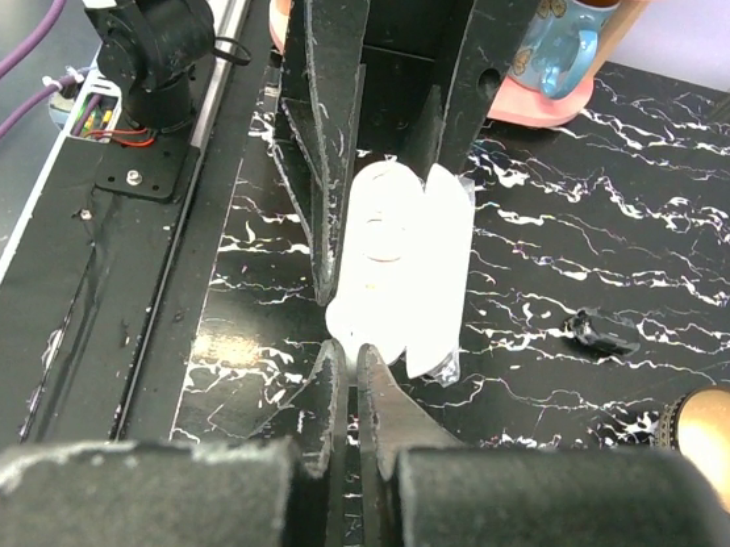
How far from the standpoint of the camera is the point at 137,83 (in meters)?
0.417

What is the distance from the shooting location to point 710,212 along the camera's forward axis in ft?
2.054

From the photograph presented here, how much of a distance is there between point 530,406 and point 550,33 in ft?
1.240

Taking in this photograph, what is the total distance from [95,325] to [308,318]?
177 millimetres

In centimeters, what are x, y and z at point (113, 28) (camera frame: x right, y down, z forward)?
(-19.0, -18.6, 38.8)

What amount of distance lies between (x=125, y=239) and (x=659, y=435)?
49.8cm

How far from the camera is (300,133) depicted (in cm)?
18.8

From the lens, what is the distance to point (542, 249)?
549 millimetres

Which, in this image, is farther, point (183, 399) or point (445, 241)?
point (183, 399)

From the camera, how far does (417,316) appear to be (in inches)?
6.19

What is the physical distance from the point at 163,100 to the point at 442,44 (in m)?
0.358

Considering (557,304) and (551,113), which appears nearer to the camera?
(557,304)

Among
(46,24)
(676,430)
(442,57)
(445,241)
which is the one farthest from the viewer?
(676,430)

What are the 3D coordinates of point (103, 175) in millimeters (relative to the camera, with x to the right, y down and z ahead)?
(-241, -90, 470)

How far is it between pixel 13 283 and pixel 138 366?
124 mm

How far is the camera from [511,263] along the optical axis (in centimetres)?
53.3

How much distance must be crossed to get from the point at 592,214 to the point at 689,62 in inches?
13.36

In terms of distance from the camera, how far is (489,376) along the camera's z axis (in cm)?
47.3

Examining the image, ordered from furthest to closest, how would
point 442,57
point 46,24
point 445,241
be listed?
point 46,24, point 442,57, point 445,241

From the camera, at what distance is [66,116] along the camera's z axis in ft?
1.639

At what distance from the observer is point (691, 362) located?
52.6 centimetres

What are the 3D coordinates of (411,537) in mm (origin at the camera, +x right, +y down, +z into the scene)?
(3, 16, 31)

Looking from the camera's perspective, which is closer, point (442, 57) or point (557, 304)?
point (442, 57)
